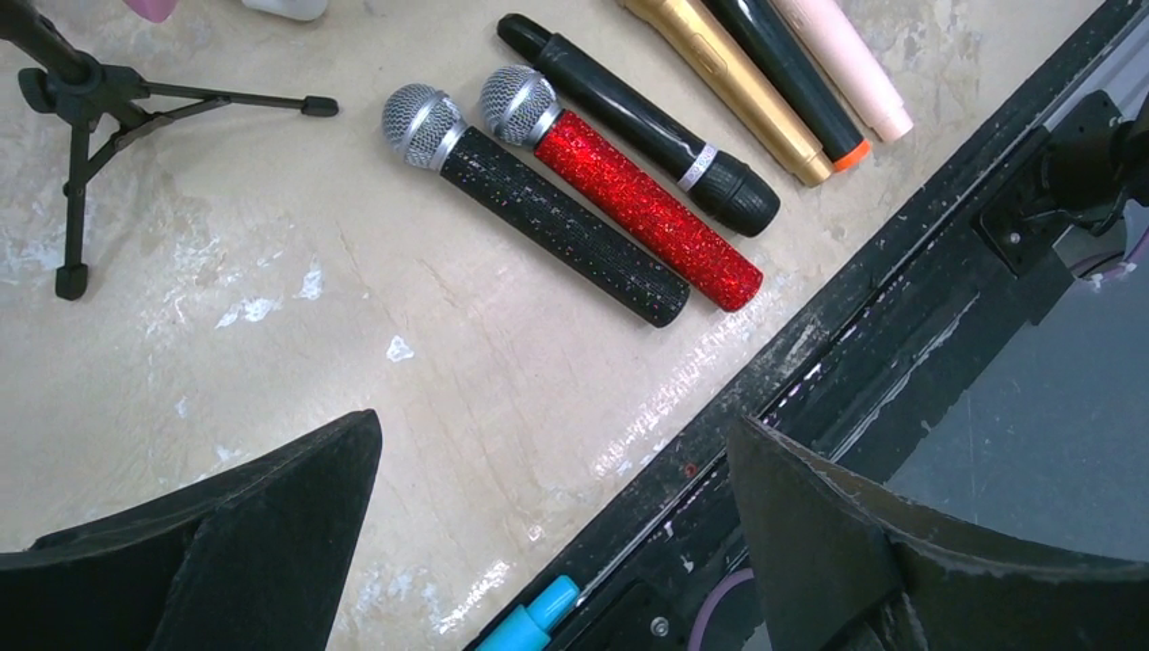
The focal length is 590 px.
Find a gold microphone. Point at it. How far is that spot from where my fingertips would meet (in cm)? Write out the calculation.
Where the fingertips would meet: pixel (553, 425), depth ≈ 14.8 cm
Gold microphone: pixel (767, 125), depth ≈ 44.2 cm
Forward = object depth - fingertip depth = 44.2 - 14.8 = 29.4 cm
Right of the fingertips ≈ 14.8 cm
Down from the fingertips ≈ -17.8 cm
Distance = √(forward² + right² + down²) = √(29.4² + 14.8² + (-17.8)²) = 37.4 cm
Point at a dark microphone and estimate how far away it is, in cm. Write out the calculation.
Position in the image: (441, 145)
Edge pixels: (389, 99), (671, 320)
Size in pixels = √((671 - 389)² + (320 - 99)²) = 358 px
Physical size ≈ 22.9 cm
Distance = focal length × physical size / size in pixels = 590 × 22.9 / 358 = 37.7 cm
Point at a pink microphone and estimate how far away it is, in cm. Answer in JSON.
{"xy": [831, 40], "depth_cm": 44.8}
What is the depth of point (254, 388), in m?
0.369
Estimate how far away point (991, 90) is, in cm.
52.4
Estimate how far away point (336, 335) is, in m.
0.382
